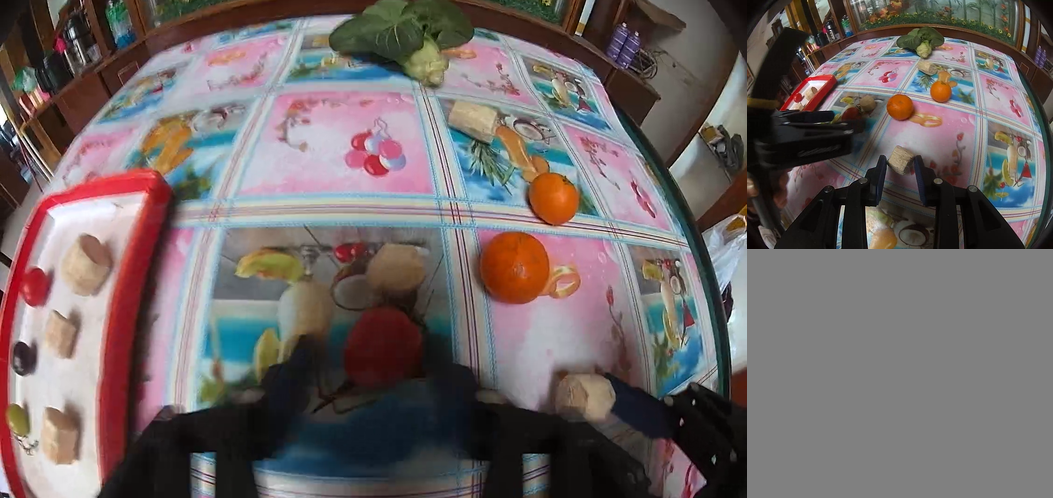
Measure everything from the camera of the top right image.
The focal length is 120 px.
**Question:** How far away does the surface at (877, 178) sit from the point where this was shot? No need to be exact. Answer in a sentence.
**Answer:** From the lens, the surface at (877, 178) is about 0.08 m away.

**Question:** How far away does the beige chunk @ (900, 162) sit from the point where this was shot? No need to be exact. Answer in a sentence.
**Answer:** From the lens, the beige chunk @ (900, 162) is about 0.11 m away.

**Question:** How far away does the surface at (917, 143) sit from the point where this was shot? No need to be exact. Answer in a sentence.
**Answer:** From the lens, the surface at (917, 143) is about 0.14 m away.

